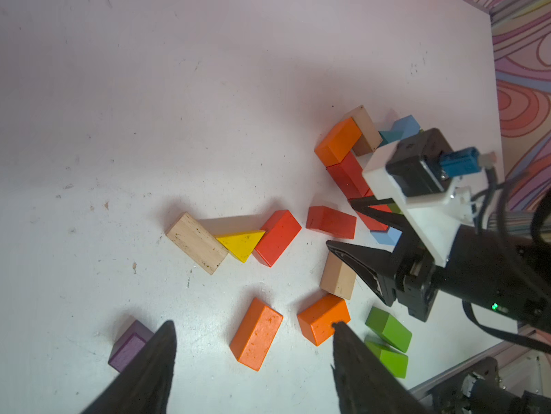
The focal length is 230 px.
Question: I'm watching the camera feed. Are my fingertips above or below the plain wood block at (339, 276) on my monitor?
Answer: below

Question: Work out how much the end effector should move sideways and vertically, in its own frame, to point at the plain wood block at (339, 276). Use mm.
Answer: right 113 millimetres, down 125 millimetres

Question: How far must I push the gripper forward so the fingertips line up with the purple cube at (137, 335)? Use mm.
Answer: 72 millimetres

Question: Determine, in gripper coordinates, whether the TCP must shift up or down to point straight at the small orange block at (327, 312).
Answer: down

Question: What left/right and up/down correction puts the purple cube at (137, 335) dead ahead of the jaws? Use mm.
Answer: left 102 millimetres, down 104 millimetres

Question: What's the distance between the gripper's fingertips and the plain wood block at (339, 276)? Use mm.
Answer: 235 millimetres

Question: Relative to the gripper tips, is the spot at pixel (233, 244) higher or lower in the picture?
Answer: higher

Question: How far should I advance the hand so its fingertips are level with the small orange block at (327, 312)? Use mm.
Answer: 136 millimetres

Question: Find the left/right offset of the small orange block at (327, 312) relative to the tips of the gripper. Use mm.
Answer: right 95 millimetres

